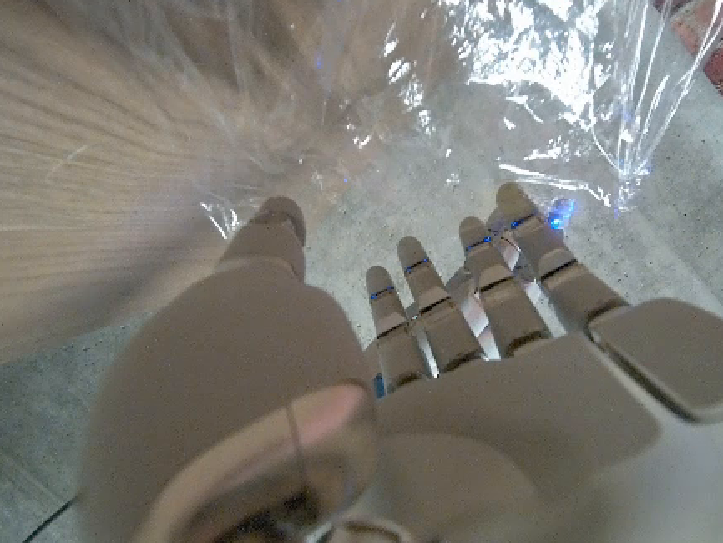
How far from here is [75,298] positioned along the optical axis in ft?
0.82

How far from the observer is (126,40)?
0.15 m

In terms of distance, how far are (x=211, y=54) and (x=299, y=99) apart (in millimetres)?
103

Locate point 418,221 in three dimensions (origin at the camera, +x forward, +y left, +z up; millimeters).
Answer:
(710, -114, 89)

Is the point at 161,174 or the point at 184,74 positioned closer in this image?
the point at 184,74

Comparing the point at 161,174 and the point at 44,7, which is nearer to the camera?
the point at 44,7

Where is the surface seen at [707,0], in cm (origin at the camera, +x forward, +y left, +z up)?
(44.9, -47.7, 34.4)

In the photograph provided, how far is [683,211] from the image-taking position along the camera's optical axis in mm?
631

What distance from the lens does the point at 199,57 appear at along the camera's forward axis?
17.8 cm

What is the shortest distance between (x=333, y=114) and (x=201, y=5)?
201mm

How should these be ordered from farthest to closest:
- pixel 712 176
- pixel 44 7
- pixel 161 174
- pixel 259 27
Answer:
pixel 712 176
pixel 161 174
pixel 259 27
pixel 44 7

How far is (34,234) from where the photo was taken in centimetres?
18.4

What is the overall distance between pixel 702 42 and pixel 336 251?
2.212 feet

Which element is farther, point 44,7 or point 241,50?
point 241,50

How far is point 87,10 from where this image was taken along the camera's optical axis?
0.13 metres

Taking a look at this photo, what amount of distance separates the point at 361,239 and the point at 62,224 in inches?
21.98

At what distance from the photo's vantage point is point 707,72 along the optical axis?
0.52m

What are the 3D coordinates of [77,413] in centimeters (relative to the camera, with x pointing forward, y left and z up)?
(81.4, 54.1, -25.5)

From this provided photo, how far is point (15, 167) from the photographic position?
0.15 metres

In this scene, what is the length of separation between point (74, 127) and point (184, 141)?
0.198 feet

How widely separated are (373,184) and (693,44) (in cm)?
55.6

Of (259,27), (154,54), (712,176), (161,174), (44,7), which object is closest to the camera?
(44,7)

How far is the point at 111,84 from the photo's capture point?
0.509ft
